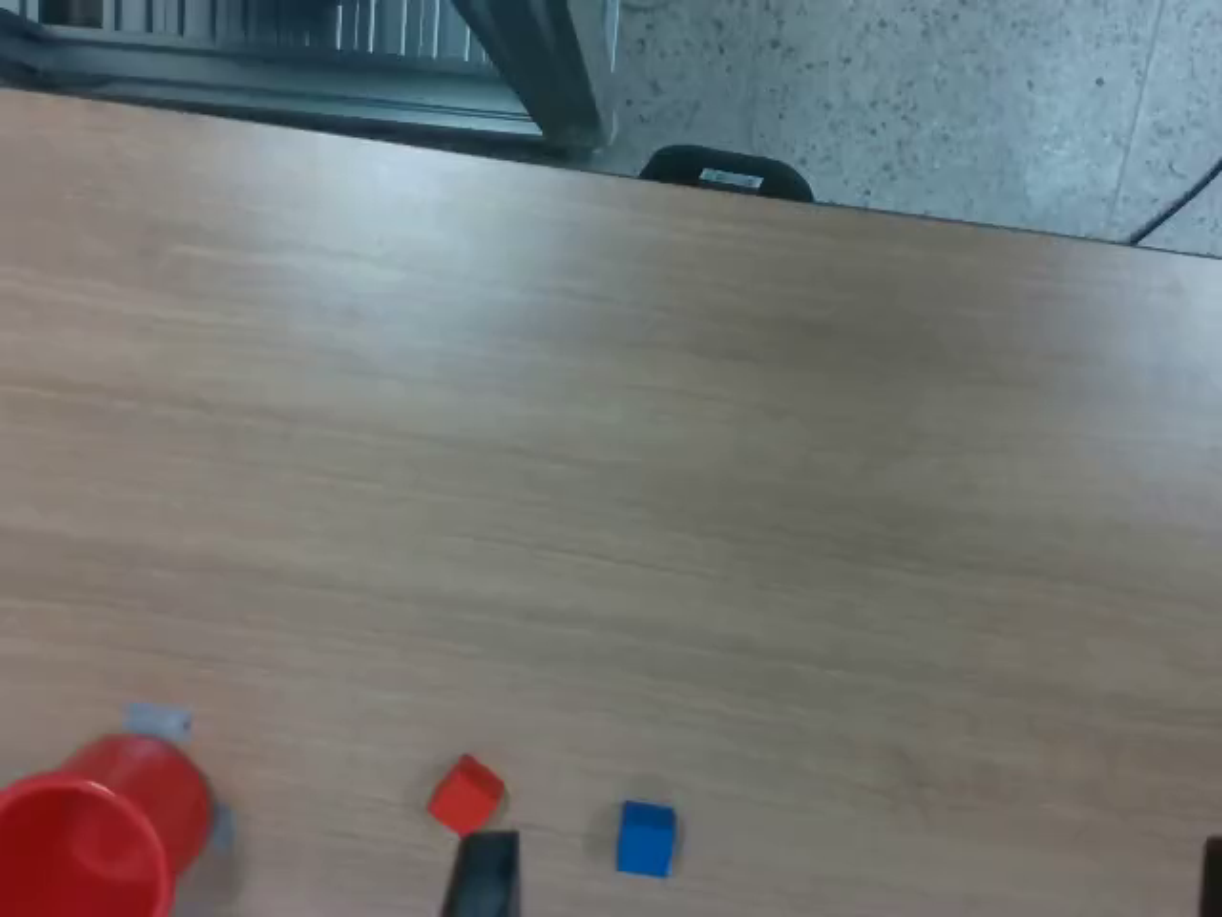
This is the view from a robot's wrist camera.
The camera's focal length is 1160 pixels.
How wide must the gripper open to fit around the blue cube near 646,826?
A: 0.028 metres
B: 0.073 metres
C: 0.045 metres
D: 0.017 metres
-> A: 0.028 metres
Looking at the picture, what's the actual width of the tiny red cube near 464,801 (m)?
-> 0.028 metres
